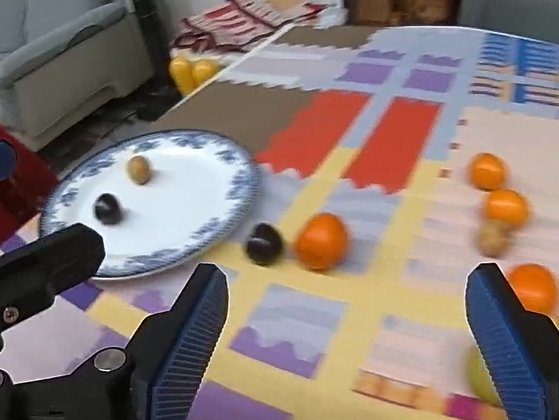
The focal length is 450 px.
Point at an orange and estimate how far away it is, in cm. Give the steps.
Location: (322, 244)
Endpoints: (305, 267), (339, 220)
Span in pixels = sqrt((339 - 305)^2 + (267 - 220)^2) = 58 px
Physical span ≈ 4.1 cm
Distance from the camera = focal length * physical span / span in pixels = 450 * 4.1 / 58 = 31.8 cm
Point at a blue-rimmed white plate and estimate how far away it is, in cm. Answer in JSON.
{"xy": [200, 192], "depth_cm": 39.6}
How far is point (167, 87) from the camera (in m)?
2.114
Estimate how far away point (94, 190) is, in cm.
40.4
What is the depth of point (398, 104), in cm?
52.4
